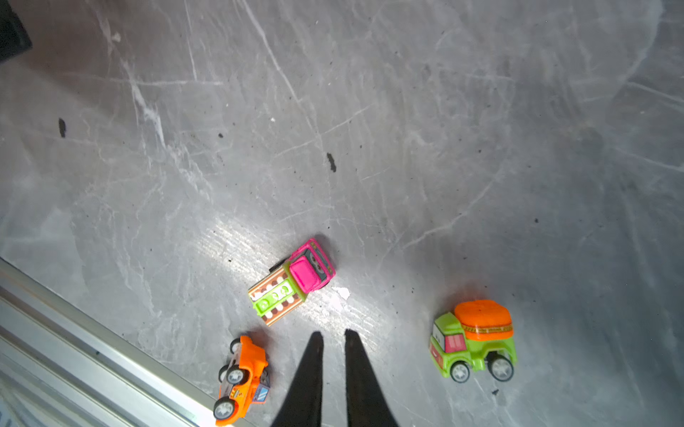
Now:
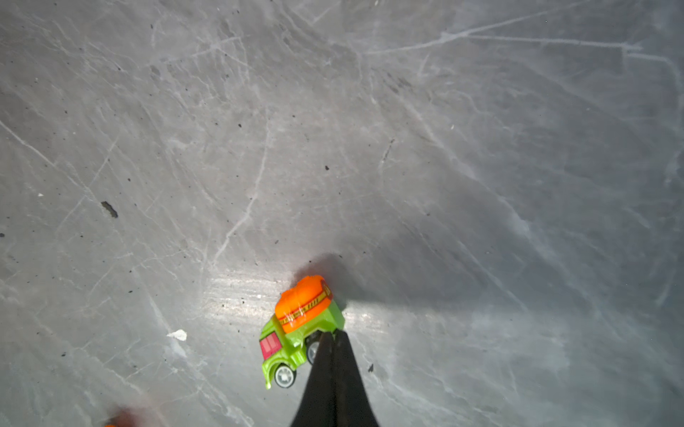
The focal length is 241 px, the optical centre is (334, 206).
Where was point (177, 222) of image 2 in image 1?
[386, 202]
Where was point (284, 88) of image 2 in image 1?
[531, 140]
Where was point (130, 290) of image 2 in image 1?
[316, 236]
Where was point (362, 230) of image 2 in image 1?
[541, 283]
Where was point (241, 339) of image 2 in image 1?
[396, 320]
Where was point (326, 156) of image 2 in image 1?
[540, 211]
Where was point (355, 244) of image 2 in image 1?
[529, 290]
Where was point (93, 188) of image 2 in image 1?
[324, 138]
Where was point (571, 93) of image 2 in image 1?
out of view
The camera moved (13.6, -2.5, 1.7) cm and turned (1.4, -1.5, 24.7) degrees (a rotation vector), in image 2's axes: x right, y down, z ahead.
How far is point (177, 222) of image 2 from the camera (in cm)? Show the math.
Match in image 1: (386, 202)
Lens distortion: small
With the camera's turn undone = (386, 202) rotated by (-1.4, 1.5, -24.7) degrees = (387, 185)
Disparity in x = 387 - 177 = 210 px
Pixels from centre = 387 - 334 = 53 px
Depth = (focal length × move right - pixels from centre × move ahead) / disparity = (241 × 13.6 - 53 × 1.7) / 210 = (3277.6 - 90.1) / 210 = 3187.5 / 210 = 15.2 cm
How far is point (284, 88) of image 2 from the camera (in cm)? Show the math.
Match in image 1: (531, 140)
Lens distortion: small, but non-square pixels can throw off triangulation
Estimated depth ≈ 14.1 cm
